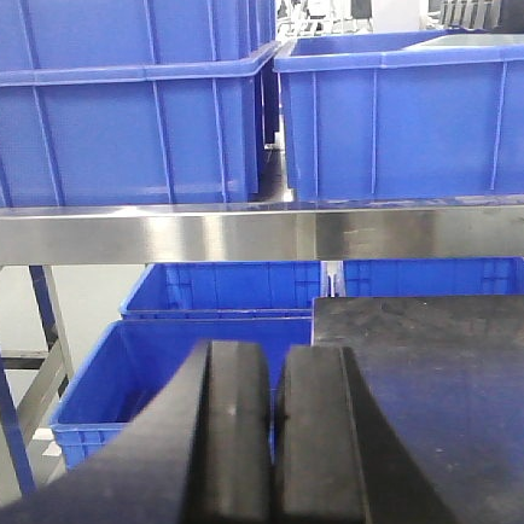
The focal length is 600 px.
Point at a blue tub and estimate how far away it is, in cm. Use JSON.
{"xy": [155, 134], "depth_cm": 67.2}
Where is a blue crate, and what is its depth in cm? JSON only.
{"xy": [388, 122], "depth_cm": 66.0}
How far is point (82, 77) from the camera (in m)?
0.638
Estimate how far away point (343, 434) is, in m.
0.087
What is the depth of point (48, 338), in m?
1.495
